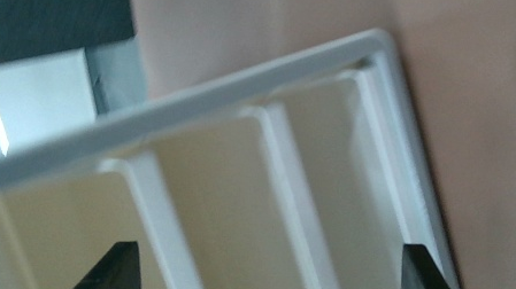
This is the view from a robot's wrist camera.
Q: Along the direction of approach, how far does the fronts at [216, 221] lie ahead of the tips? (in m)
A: Close to 0.059 metres.
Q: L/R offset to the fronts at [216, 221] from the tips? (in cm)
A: 3.1 centimetres left.
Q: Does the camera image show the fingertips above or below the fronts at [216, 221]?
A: The fingertips appear below the fronts at [216, 221] in the camera image.
